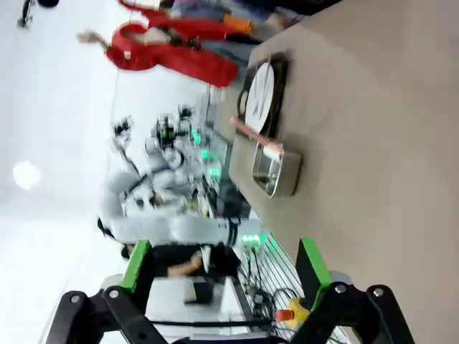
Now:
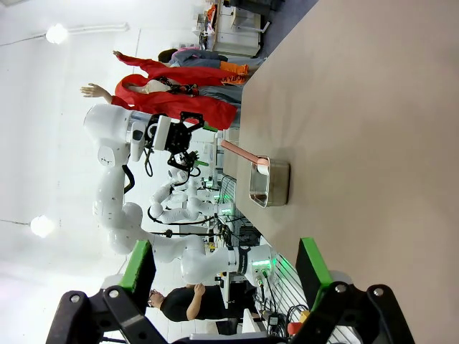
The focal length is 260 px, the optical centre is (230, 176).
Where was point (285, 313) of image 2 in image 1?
[271, 293]
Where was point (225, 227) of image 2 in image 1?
[212, 190]
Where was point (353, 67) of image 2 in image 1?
[400, 76]
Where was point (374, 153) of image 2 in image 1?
[409, 181]
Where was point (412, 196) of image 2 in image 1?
[441, 241]
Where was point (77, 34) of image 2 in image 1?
out of view
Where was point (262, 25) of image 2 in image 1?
out of view
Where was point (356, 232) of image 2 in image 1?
[372, 253]
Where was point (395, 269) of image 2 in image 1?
[407, 303]
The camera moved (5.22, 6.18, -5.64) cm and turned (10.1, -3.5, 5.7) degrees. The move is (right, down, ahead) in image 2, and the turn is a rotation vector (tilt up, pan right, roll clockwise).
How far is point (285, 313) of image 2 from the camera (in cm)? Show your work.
In image 1: (271, 293)
Lens distortion: too large to triangulate
Estimated depth ≈ 89.8 cm
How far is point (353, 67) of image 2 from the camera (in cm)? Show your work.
In image 1: (400, 76)
Lens distortion: too large to triangulate
Estimated depth ≈ 36.2 cm
